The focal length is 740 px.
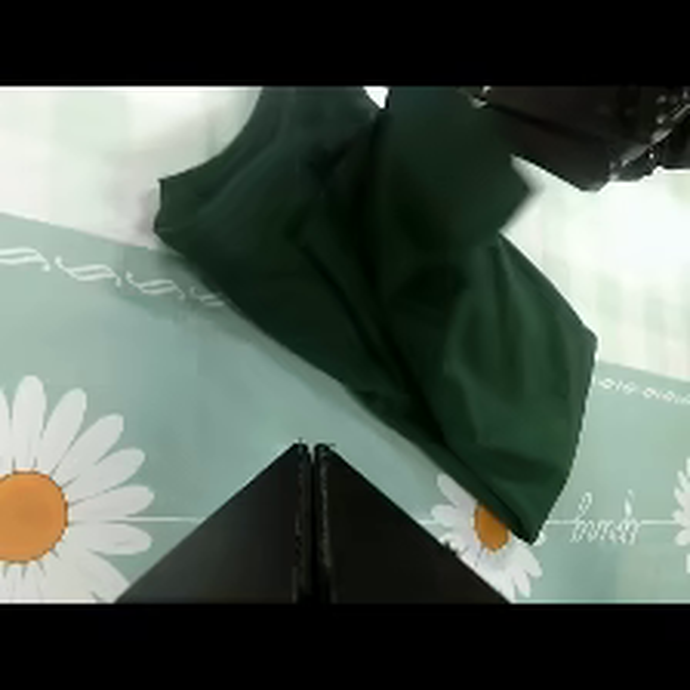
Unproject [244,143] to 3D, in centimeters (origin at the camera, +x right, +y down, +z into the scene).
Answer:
(-4.3, -12.1, 41.9)

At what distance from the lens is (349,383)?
0.440 meters

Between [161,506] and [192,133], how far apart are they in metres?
0.198

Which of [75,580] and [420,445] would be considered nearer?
[75,580]

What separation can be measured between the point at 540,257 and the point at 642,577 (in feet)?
0.920

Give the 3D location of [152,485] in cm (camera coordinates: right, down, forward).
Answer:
(-8.0, 6.1, 35.2)

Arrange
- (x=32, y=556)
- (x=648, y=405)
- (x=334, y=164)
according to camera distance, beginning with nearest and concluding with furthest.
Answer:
(x=32, y=556), (x=334, y=164), (x=648, y=405)

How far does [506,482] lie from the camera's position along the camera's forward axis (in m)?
0.502

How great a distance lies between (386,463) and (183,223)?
187mm

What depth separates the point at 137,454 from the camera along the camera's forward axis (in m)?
0.350

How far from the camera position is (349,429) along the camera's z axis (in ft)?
1.430

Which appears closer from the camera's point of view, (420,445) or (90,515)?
(90,515)

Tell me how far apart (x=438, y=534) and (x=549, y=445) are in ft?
0.372

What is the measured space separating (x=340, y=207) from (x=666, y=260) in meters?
0.436

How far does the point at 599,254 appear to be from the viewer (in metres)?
0.650

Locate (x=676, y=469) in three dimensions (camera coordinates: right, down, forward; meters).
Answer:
(0.326, 0.104, 0.680)

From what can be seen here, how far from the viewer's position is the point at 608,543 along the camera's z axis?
1.940 feet

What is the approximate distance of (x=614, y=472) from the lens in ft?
2.011

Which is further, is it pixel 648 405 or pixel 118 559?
pixel 648 405

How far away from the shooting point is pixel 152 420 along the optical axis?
14.09 inches

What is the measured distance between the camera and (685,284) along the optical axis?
74.7 cm

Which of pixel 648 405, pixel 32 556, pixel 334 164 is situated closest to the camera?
pixel 32 556
